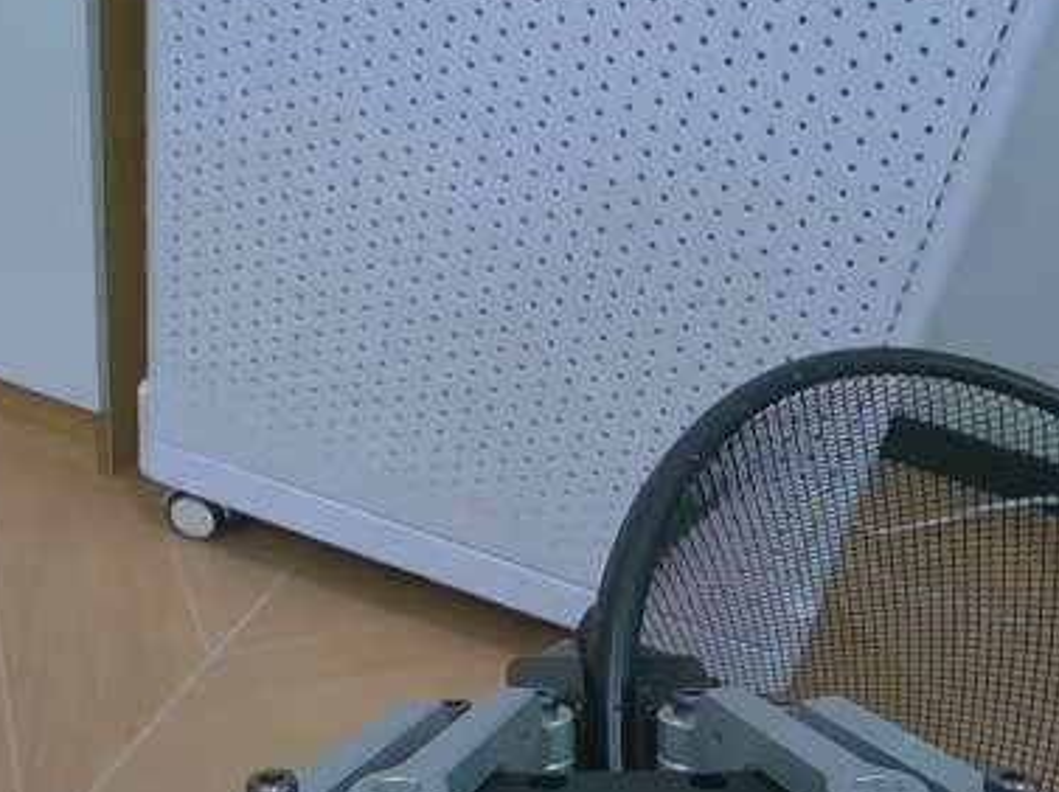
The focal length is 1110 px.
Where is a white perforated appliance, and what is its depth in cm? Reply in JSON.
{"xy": [588, 63], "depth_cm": 66.2}
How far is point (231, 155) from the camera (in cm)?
76.9
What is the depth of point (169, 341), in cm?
86.3
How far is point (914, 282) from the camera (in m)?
0.672
